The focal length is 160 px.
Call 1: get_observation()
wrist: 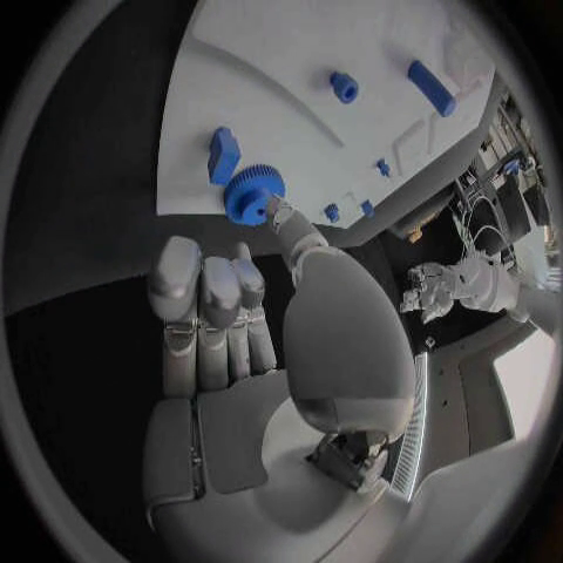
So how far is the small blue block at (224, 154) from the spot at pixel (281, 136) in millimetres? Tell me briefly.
About 56 millimeters apart.

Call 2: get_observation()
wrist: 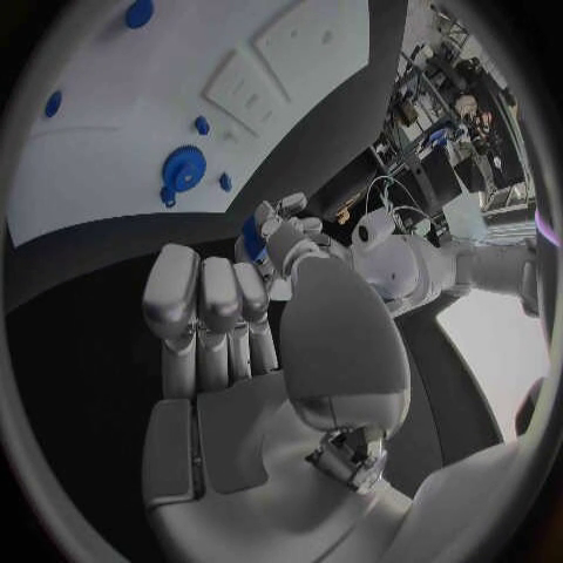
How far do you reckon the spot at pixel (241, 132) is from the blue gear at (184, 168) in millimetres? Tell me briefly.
Roughly 89 millimeters in a straight line.

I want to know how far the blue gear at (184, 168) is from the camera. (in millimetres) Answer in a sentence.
It's about 156 millimeters away.

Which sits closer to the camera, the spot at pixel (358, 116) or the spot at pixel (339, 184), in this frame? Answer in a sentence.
Pretty sure it's the spot at pixel (358, 116).

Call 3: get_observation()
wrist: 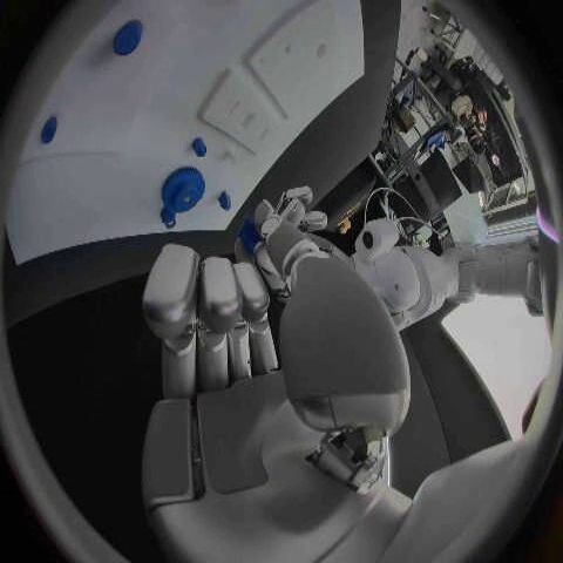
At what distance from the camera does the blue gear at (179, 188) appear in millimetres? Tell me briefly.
Roughly 161 millimeters from the viewpoint.

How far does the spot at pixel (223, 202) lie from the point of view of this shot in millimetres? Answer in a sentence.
It's 243 millimeters away.

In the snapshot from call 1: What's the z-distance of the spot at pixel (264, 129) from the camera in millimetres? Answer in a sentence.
It's 94 millimeters away.

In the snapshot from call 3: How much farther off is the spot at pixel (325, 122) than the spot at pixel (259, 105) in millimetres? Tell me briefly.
Roughly 93 millimeters farther from the camera.

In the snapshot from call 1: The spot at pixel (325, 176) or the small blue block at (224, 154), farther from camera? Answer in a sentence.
I'd go with the spot at pixel (325, 176).

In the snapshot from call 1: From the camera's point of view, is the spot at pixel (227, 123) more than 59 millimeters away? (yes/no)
Yes.

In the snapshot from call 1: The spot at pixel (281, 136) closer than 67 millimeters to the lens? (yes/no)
No.

